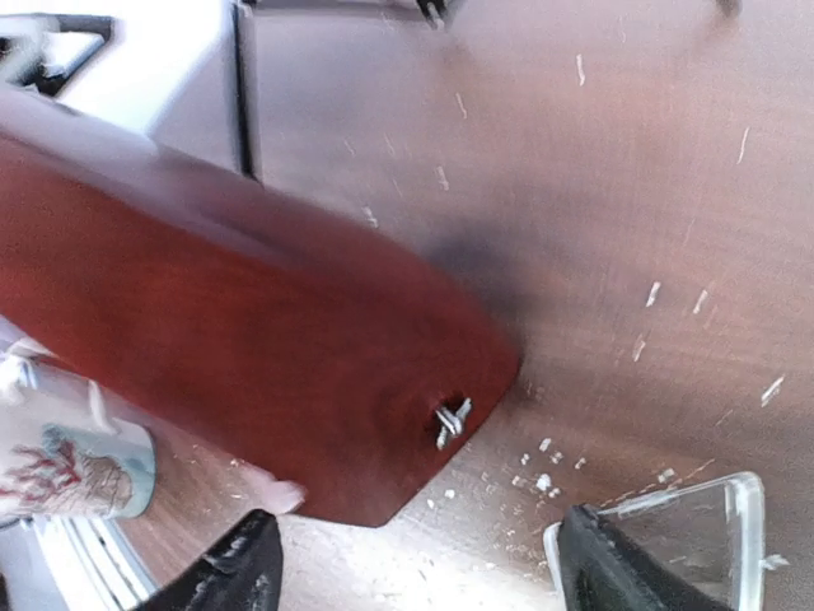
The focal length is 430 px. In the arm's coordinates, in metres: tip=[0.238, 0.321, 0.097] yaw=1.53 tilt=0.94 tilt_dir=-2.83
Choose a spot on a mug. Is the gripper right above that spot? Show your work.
Mug: at (71, 461)
Spot straight below the gripper: (505, 515)
Offset right in the picture ≈ -0.239 m
Offset up in the picture ≈ 0.008 m
Picture right, in the arm's axes = (cos(yaw), sin(yaw)) = (cos(1.53), sin(1.53)) = (0.041, 0.999)
Picture up, in the arm's axes = (-sin(yaw), cos(yaw)) = (-0.999, 0.041)
Move = offset right × picture right + offset up × picture up = -0.239 × (0.041, 0.999) + 0.008 × (-0.999, 0.041) = (-0.018, -0.238) m
Target = tip + move = (0.238, 0.321) + (-0.018, -0.238) = (0.220, 0.083) m
Distance to move = √((-0.018)² + (-0.238)²) = 0.239 m
Lined up (within 0.02 m)? 0.239 ≥ 0.02, so no
